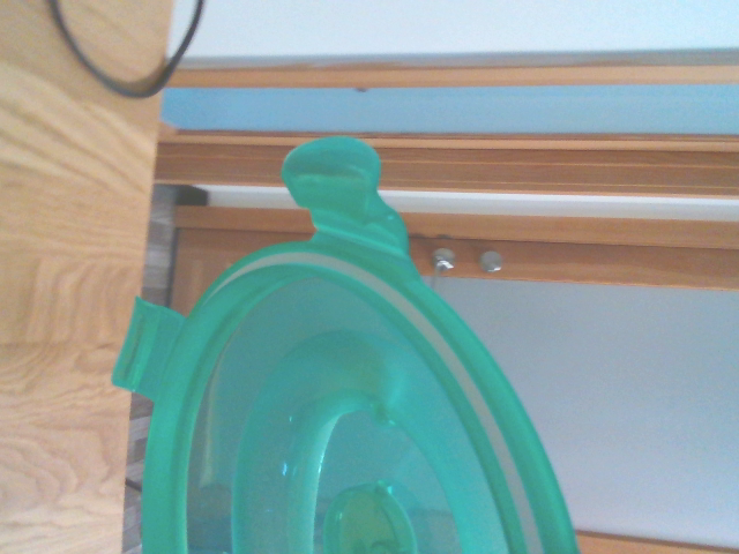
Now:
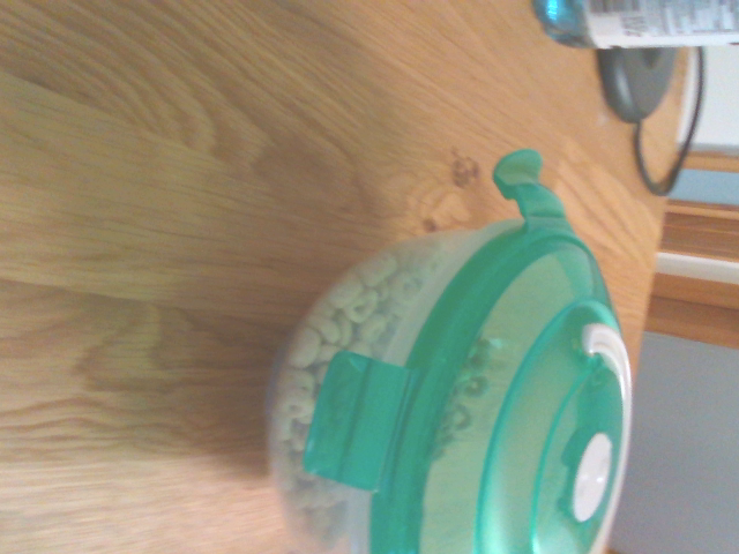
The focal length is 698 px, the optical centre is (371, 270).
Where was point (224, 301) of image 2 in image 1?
out of view
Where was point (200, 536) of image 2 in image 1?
out of view
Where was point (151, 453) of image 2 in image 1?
out of view
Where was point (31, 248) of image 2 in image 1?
out of view
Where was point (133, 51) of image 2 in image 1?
out of view
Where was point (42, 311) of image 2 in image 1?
out of view
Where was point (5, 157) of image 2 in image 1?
out of view
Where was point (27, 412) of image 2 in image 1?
out of view
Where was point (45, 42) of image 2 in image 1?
out of view
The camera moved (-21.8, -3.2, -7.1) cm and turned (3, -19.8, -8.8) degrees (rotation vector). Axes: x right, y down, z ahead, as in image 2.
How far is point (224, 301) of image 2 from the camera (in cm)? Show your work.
Match in image 1: out of view, so can't triangulate
Estimated depth ≈ 26.3 cm
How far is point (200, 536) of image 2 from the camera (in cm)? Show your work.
Match in image 1: out of view, so can't triangulate
Estimated depth ≈ 27.2 cm
